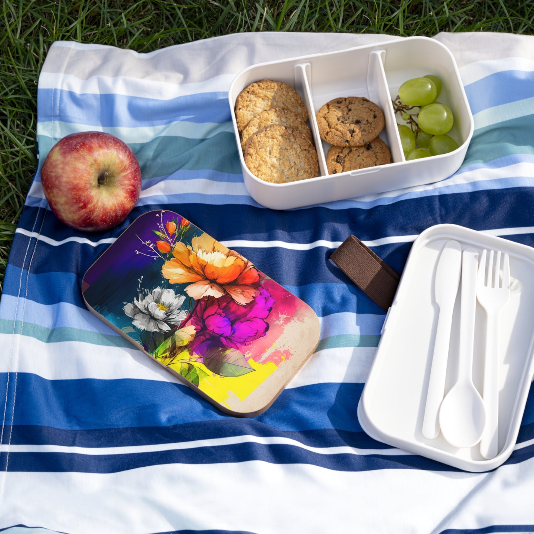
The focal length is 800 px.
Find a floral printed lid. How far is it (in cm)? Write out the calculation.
Position in the image: (201, 313)
Edge pixels: (107, 249), (293, 374)
Size in the image = √((293 - 107)² + (374 - 249)²) = 224 px
Real size ≈ 17.5 cm
Distance from the camera = focal length × real size / size in the image = 800 × 17.5 / 224 = 62.5 cm
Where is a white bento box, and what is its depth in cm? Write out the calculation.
Position in the image: (377, 88)
Edge pixels: (241, 156), (461, 84)
Size in the image = √((461 - 241)² + (156 - 84)²) = 231 px
Real size ≈ 18.6 cm
Distance from the camera = focal length × real size / size in the image = 800 × 18.6 / 231 = 64.4 cm
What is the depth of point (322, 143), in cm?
65.2
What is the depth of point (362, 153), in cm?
62.9
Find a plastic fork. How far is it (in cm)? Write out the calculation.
Position in the image: (492, 308)
Edge pixels: (489, 458), (492, 251)
Size in the image = √((492 - 489)² + (458 - 251)²) = 207 px
Real size ≈ 15.3 cm
Distance from the camera = focal length × real size / size in the image = 800 × 15.3 / 207 = 59.1 cm
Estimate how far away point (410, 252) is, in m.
0.622
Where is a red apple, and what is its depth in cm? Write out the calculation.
Position in the image: (91, 180)
Edge pixels: (63, 138), (119, 222)
Size in the image = √((119 - 63)² + (222 - 138)²) = 101 px
Real size ≈ 8.0 cm
Distance from the camera = focal length × real size / size in the image = 800 × 8.0 / 101 = 63.4 cm
